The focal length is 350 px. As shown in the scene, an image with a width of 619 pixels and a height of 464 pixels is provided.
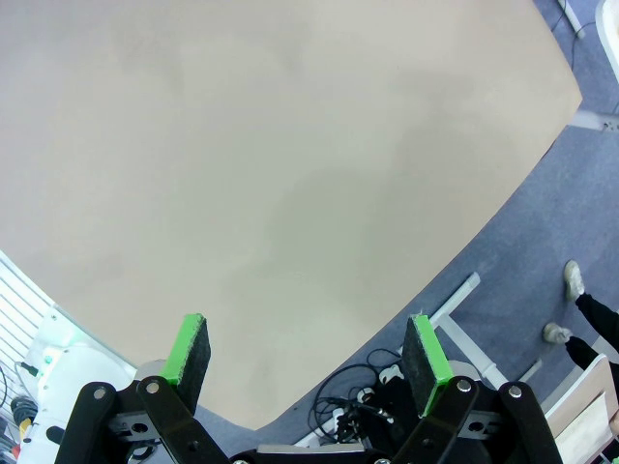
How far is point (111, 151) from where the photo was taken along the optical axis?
0.854 ft

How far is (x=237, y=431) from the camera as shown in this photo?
1494 mm

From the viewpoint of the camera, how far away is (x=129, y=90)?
0.247m

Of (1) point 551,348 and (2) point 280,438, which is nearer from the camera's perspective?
(2) point 280,438

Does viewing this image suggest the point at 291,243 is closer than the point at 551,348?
Yes

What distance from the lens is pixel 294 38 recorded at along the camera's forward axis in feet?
0.851

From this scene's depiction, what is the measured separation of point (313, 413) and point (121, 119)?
5.225 ft

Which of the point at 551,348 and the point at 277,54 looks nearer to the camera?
the point at 277,54

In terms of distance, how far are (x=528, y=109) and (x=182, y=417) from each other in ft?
1.346

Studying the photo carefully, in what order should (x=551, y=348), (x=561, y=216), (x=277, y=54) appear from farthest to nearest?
1. (x=551, y=348)
2. (x=561, y=216)
3. (x=277, y=54)

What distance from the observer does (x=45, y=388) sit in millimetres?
357

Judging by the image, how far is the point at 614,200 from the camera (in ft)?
4.945

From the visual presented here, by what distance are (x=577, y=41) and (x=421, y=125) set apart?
1.714 m

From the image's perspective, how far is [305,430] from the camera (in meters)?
1.574

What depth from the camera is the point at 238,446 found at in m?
1.532

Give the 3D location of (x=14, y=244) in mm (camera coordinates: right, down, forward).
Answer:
(-295, 6, 263)

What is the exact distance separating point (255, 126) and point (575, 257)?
200.7 centimetres

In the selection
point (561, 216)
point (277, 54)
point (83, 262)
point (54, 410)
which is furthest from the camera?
point (561, 216)

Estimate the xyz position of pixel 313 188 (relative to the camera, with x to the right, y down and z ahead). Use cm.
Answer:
(0.3, -4.4, 30.6)

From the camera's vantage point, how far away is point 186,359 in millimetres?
101

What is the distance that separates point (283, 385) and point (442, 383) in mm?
313

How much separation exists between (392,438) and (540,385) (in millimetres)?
1467

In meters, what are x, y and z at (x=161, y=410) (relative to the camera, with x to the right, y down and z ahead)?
(-0.039, 0.045, 0.079)
